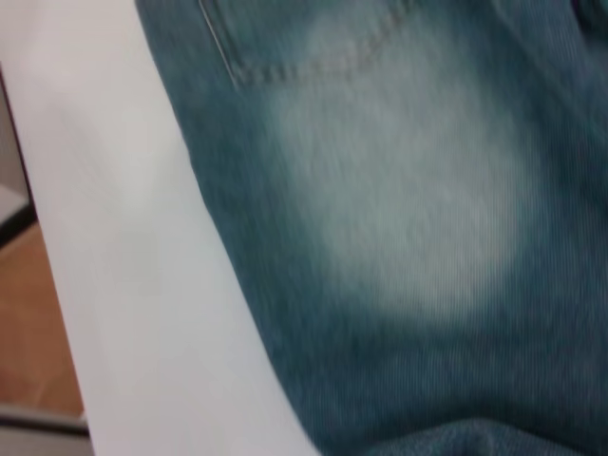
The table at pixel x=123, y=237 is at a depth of 28.0 centimeters.
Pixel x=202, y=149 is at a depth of 27.3 centimeters.
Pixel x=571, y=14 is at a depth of 22.5 centimeters.
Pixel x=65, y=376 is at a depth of 113.8 centimeters.
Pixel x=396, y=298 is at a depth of 21.7 centimeters.
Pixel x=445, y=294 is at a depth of 21.1 centimeters.
